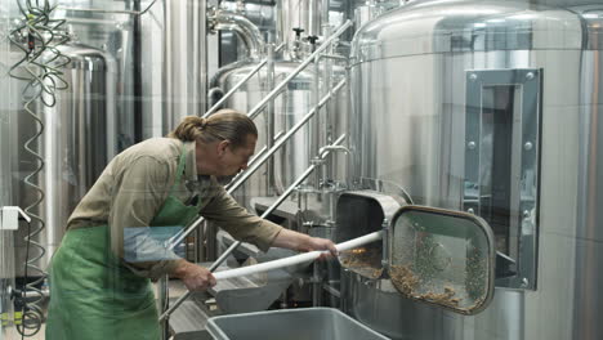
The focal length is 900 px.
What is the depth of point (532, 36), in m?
3.64
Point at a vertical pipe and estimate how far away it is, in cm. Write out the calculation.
Pixel: (269, 120)
Opposite edges: (269, 195), (271, 44)
Apparent size = sqrt((271 - 269)**2 + (195 - 44)**2) = 151 px
Real size ~ 81.6 cm
Depth = focal length * real size / apparent size = 900 * 81.6 / 151 = 486.4 cm
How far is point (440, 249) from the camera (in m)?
3.90
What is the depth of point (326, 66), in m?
4.92
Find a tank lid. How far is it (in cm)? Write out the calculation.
Pixel: (442, 258)
Opposite edges: (393, 218), (491, 298)
Apparent size = sqrt((491 - 393)**2 + (298 - 218)**2) = 127 px
Real size ~ 54.4 cm
Depth = focal length * real size / apparent size = 900 * 54.4 / 127 = 385.5 cm
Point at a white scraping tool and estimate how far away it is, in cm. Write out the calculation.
Pixel: (296, 258)
Opposite edges: (215, 278), (382, 236)
Apparent size = sqrt((382 - 215)**2 + (278 - 236)**2) = 172 px
Real size ~ 82.9 cm
Depth = focal length * real size / apparent size = 900 * 82.9 / 172 = 433.8 cm
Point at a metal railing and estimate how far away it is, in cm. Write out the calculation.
Pixel: (271, 150)
Opposite edges: (162, 322), (348, 21)
Apparent size = sqrt((348 - 162)**2 + (322 - 21)**2) = 354 px
Real size ~ 182.7 cm
Depth = focal length * real size / apparent size = 900 * 182.7 / 354 = 464.5 cm
